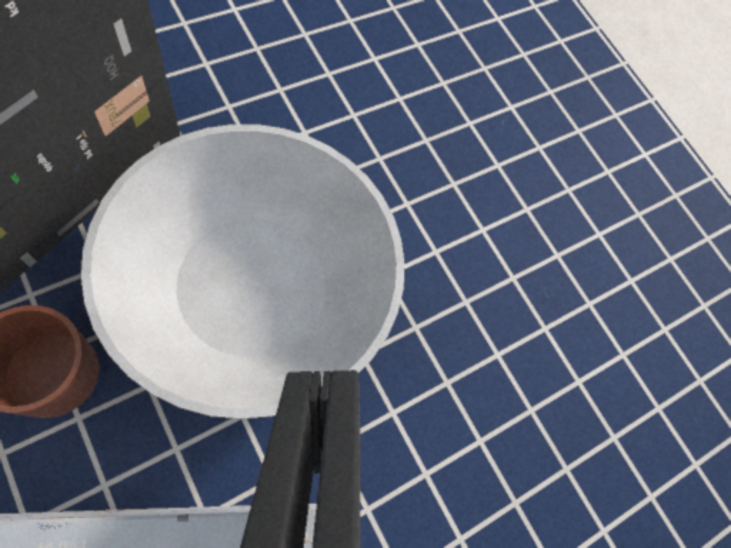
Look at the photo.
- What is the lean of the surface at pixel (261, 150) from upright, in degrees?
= 28
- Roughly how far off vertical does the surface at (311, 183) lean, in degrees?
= 35
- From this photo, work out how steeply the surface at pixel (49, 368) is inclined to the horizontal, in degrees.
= 0
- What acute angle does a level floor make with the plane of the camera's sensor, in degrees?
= 23
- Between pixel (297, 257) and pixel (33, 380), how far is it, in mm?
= 108
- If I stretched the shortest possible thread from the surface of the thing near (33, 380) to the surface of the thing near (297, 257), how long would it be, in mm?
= 8
